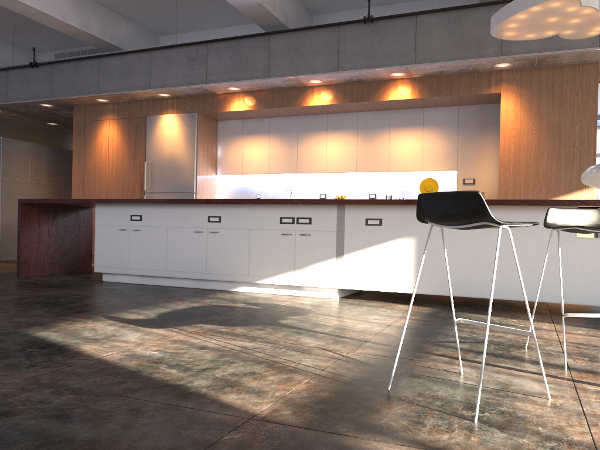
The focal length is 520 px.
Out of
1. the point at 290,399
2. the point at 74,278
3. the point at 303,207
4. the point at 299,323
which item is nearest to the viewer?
the point at 290,399

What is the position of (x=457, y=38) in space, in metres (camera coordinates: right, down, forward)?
(1.61, -2.35, 6.17)

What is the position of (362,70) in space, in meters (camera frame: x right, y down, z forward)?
(0.52, -2.11, 6.60)

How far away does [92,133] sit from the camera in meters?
8.85

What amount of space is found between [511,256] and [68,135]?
9.35 meters

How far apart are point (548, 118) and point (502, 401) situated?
5.09 m

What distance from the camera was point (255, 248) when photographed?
5.33m

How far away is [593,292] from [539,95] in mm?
3033

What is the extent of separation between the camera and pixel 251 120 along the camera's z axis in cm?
835

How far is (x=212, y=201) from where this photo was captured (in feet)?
17.7

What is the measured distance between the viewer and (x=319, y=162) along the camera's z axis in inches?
312

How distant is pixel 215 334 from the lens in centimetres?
322

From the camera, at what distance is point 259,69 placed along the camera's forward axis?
713cm

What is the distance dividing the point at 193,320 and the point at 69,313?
0.99 meters

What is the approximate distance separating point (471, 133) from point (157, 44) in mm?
5601

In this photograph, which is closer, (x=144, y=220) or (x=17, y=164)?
(x=144, y=220)

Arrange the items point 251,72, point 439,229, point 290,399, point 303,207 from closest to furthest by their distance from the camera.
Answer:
point 290,399 → point 439,229 → point 303,207 → point 251,72

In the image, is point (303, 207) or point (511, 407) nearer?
point (511, 407)

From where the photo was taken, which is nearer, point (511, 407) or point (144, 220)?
point (511, 407)

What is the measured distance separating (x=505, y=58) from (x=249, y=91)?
12.0 ft

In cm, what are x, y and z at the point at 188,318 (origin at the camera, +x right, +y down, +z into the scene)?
(-97, 60, 377)

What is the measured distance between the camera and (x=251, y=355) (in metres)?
2.72

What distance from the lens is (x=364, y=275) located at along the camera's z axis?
16.1 ft
